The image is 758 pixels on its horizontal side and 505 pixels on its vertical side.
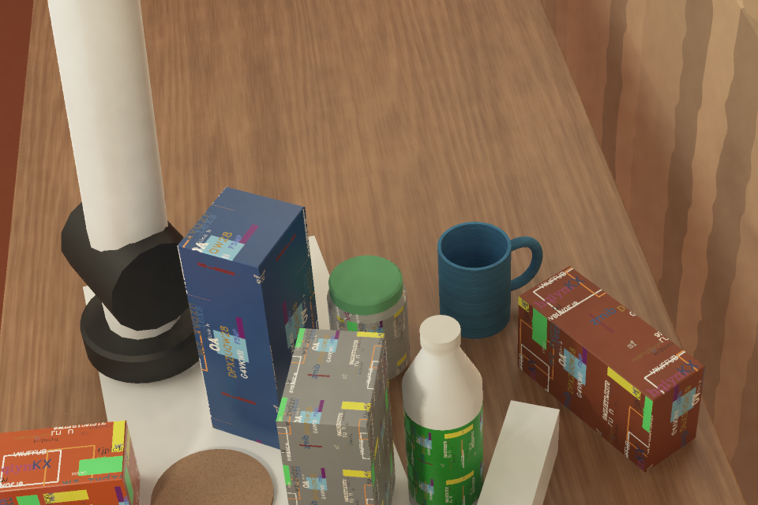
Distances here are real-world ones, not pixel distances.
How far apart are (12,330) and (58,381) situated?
0.291 ft

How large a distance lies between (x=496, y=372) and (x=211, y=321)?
0.907ft

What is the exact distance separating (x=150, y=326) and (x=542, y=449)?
0.360 metres

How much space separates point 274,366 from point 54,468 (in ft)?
0.624

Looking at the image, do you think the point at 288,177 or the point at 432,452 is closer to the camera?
the point at 432,452

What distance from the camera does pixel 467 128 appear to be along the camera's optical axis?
1559mm

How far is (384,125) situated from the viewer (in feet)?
5.152

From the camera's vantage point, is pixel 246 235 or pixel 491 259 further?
pixel 491 259

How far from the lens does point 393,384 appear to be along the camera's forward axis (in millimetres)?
1280

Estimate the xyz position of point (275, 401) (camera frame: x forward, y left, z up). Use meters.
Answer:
(1.187, 0.086, -0.123)

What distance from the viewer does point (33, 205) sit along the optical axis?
4.918 ft

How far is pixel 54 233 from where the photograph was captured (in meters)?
1.463

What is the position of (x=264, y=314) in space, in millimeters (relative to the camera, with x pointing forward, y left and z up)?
(1120, 89, -48)

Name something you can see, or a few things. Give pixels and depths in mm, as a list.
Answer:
- mug [484, 286]: 1275 mm
- jar [372, 304]: 1215 mm

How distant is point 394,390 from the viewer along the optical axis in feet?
4.183

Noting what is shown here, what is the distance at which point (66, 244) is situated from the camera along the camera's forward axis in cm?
127.0

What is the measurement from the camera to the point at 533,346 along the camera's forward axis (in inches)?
49.14
